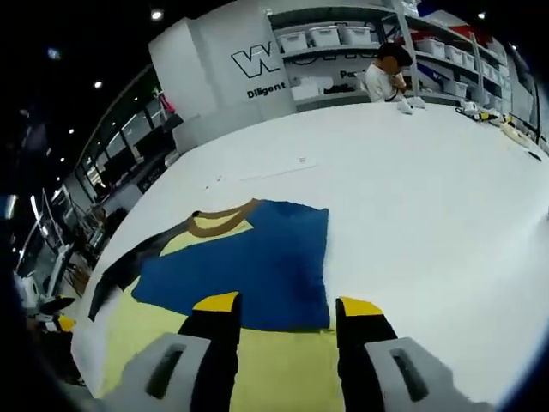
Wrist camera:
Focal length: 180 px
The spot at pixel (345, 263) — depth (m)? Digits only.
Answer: 0.171
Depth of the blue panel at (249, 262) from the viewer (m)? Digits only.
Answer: 0.200
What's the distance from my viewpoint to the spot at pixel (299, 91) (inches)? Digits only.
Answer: 59.7
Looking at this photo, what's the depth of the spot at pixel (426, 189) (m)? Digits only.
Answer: 0.205
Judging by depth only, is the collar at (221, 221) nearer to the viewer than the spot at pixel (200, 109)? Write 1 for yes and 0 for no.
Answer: 1
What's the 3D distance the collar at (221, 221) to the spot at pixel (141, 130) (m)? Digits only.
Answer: 3.941
